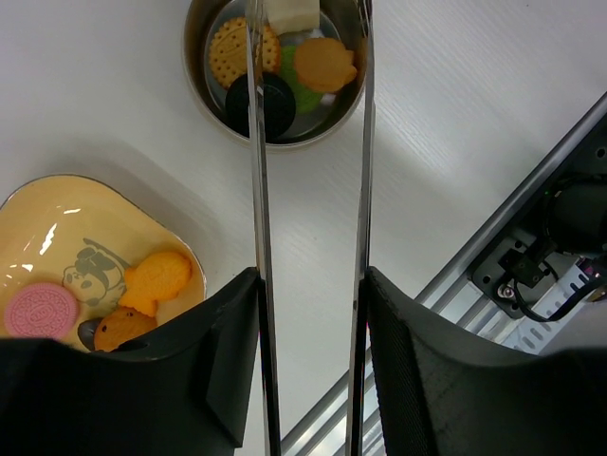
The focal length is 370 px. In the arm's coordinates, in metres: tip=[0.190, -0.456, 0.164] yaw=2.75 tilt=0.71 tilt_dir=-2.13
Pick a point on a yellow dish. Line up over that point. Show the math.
Yellow dish: at (57, 218)
Spot straight below the gripper: (285, 221)
Offset right in the image ≈ -0.165 m
Offset up in the image ≈ 0.009 m
Image right, in the arm's axes = (cos(yaw), sin(yaw)) = (cos(2.75), sin(2.75)) = (-0.924, 0.382)
Image up, in the arm's axes = (-sin(yaw), cos(yaw)) = (-0.382, -0.924)
Move = offset right · image right + offset up · image up = -0.165 · (-0.924, 0.382) + 0.009 · (-0.382, -0.924) = (0.149, -0.071) m
Goal = tip + move = (0.190, -0.456) + (0.149, -0.071) = (0.339, -0.527) m
Distance to move = √(0.149² + (-0.071)²) = 0.165 m
Lined up before moving (within 0.02 m)? 0.165 ≥ 0.02, so no
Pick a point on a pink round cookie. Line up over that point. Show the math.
Pink round cookie: at (40, 310)
Spot straight below the gripper: (285, 221)
Offset right in the image ≈ -0.182 m
Offset up in the image ≈ -0.058 m
Image right, in the arm's axes = (cos(yaw), sin(yaw)) = (cos(2.75), sin(2.75)) = (-0.924, 0.382)
Image up, in the arm's axes = (-sin(yaw), cos(yaw)) = (-0.382, -0.924)
Move = offset right · image right + offset up · image up = -0.182 · (-0.924, 0.382) + (-0.058) · (-0.382, -0.924) = (0.190, -0.016) m
Goal = tip + move = (0.190, -0.456) + (0.190, -0.016) = (0.380, -0.472) m
Distance to move = √(0.190² + (-0.016)²) = 0.191 m
Lined up before moving (within 0.02 m)? 0.191 ≥ 0.02, so no
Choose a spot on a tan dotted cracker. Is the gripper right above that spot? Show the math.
Tan dotted cracker: at (232, 47)
Spot straight below the gripper: (285, 221)
Offset right in the image ≈ -0.035 m
Offset up in the image ≈ 0.121 m
Image right, in the arm's axes = (cos(yaw), sin(yaw)) = (cos(2.75), sin(2.75)) = (-0.924, 0.382)
Image up, in the arm's axes = (-sin(yaw), cos(yaw)) = (-0.382, -0.924)
Move = offset right · image right + offset up · image up = -0.035 · (-0.924, 0.382) + 0.121 · (-0.382, -0.924) = (-0.014, -0.125) m
Goal = tip + move = (0.190, -0.456) + (-0.014, -0.125) = (0.176, -0.581) m
Distance to move = √((-0.014)² + (-0.125)²) = 0.126 m
Lined up (within 0.02 m)? 0.126 ≥ 0.02, so no
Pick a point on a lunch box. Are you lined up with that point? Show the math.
Lunch box: at (201, 90)
Spot straight below the gripper: (285, 221)
Offset right in the image ≈ -0.053 m
Offset up in the image ≈ 0.089 m
Image right, in the arm's axes = (cos(yaw), sin(yaw)) = (cos(2.75), sin(2.75)) = (-0.924, 0.382)
Image up, in the arm's axes = (-sin(yaw), cos(yaw)) = (-0.382, -0.924)
Move = offset right · image right + offset up · image up = -0.053 · (-0.924, 0.382) + 0.089 · (-0.382, -0.924) = (0.015, -0.102) m
Goal = tip + move = (0.190, -0.456) + (0.015, -0.102) = (0.205, -0.558) m
Distance to move = √(0.015² + (-0.102)²) = 0.103 m
Lined up (within 0.02 m)? 0.103 ≥ 0.02, so no
